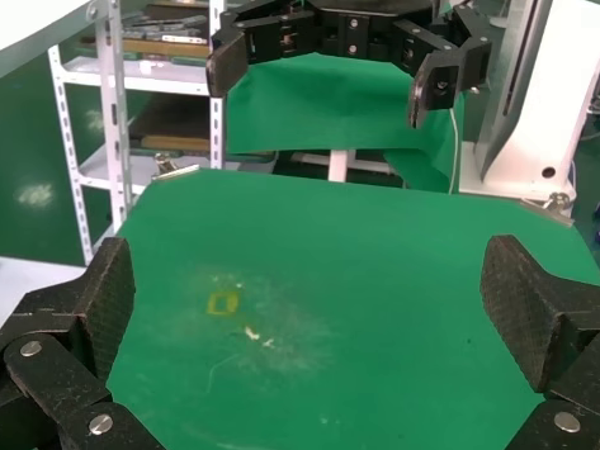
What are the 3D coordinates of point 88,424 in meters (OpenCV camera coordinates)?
(-0.034, 0.032, 0.086)

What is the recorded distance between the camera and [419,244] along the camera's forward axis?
0.710 meters

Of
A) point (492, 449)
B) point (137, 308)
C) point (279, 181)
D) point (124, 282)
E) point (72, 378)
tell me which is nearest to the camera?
point (72, 378)

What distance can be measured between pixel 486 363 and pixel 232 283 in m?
0.272

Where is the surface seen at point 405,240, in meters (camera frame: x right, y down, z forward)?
(0.133, 0.019, 0.714)

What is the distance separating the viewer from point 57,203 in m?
2.199

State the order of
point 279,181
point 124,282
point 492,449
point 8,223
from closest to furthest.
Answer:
point 124,282
point 492,449
point 279,181
point 8,223

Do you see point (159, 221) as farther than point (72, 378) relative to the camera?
Yes

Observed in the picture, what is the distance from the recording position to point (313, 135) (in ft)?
4.696

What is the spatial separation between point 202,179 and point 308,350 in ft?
1.141

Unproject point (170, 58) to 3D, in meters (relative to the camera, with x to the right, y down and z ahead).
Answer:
(-0.380, -0.487, 1.589)

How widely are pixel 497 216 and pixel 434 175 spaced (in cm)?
73.0

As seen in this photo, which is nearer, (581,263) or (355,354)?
(355,354)

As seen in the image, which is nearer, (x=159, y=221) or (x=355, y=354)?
(x=355, y=354)

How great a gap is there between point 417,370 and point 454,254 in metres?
0.208

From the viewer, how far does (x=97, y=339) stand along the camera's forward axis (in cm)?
12.3

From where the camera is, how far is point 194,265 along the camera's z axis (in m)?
0.631

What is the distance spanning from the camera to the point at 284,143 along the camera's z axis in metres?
1.437

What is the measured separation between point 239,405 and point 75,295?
380 millimetres

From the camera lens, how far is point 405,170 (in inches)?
60.06

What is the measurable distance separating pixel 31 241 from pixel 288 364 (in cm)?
176.4

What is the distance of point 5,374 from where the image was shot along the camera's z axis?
10.4cm

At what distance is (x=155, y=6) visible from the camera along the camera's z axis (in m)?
1.842
